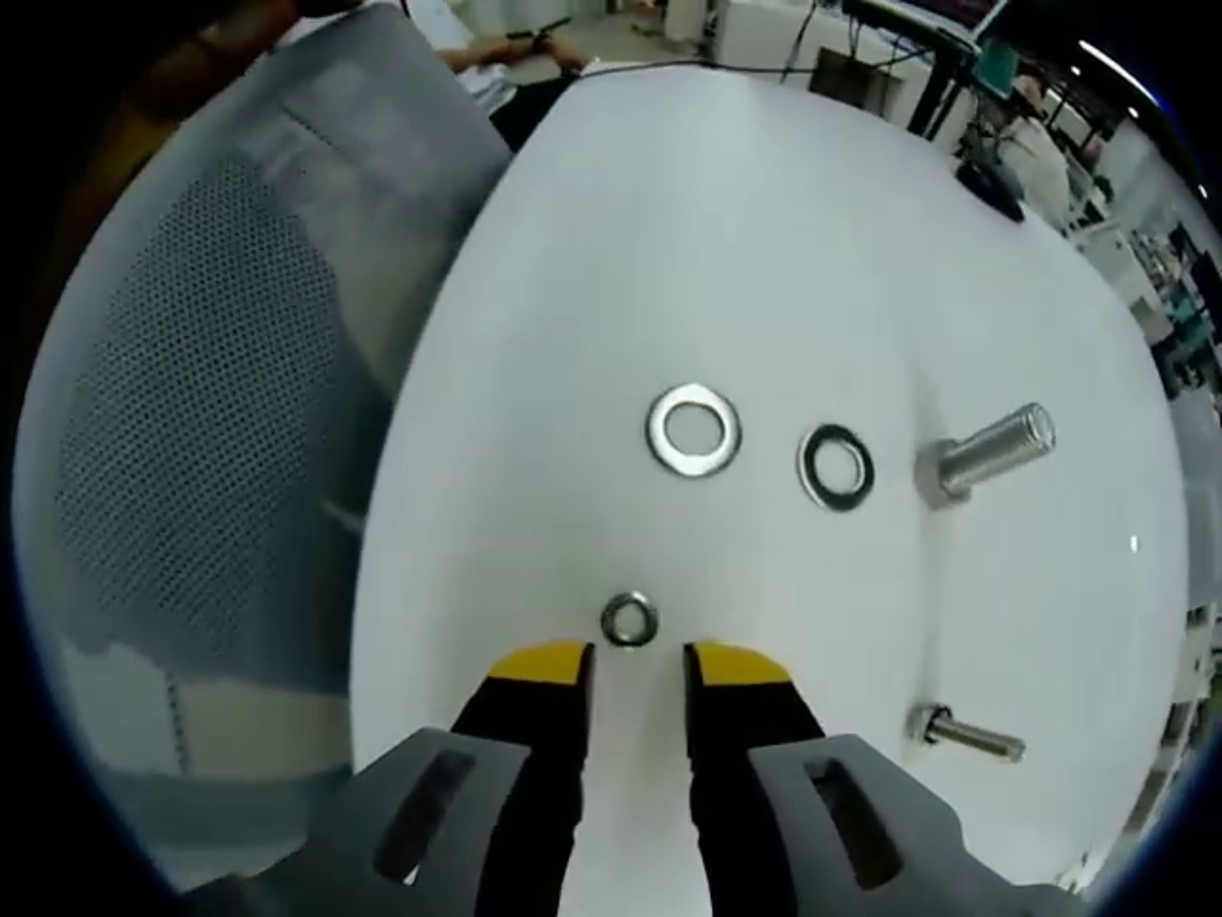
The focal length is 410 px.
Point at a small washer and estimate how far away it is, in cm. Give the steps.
Position in the image: (629, 619)
Opposite edges: (600, 618), (657, 618)
Size in the image = 657 − 600 = 57 px
Real size ≈ 1.9 cm
Depth = focal length × real size / size in the image = 410 × 1.9 / 57 = 13.7 cm
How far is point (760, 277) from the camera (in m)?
0.173
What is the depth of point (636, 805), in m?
0.110
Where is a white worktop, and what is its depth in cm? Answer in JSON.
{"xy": [802, 213], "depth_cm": 19.1}
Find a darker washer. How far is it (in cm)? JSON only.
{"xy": [839, 465], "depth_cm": 14.6}
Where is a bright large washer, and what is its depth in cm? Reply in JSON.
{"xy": [692, 430], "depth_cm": 15.0}
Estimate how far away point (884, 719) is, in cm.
11.6
